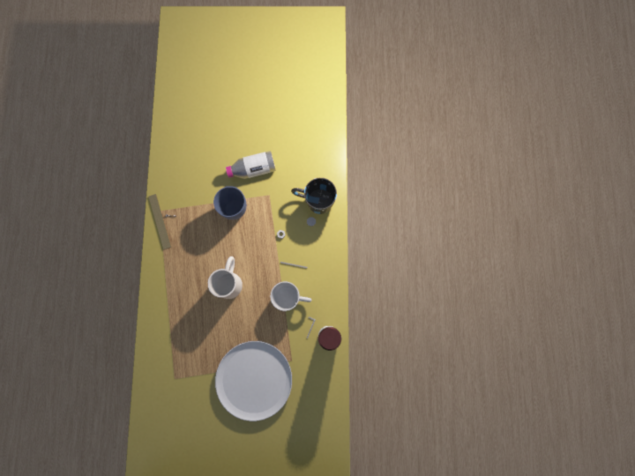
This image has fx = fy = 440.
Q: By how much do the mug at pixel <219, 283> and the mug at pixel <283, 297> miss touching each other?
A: 0.08 metres.
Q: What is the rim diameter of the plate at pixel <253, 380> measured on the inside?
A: 0.18 metres.
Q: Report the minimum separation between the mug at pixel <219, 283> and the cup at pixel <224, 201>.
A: 0.09 metres.
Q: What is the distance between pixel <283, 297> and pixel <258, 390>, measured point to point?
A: 0.23 metres.
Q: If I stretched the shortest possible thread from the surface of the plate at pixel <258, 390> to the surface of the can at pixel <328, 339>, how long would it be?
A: 0.09 metres.
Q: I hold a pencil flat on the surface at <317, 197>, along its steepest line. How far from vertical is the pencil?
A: 90 degrees.
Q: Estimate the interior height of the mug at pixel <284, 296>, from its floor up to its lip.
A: 0.05 metres.
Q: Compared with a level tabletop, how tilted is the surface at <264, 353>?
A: 2 degrees.
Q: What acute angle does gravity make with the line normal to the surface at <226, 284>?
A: 0 degrees.
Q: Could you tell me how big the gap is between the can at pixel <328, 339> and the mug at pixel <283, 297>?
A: 0.07 metres.
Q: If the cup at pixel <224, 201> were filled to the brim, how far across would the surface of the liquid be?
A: 0.07 metres.
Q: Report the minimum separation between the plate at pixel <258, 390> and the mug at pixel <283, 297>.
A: 0.09 metres.
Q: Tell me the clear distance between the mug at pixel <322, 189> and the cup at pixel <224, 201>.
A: 0.12 metres.
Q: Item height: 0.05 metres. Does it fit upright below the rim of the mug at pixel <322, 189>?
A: Yes.
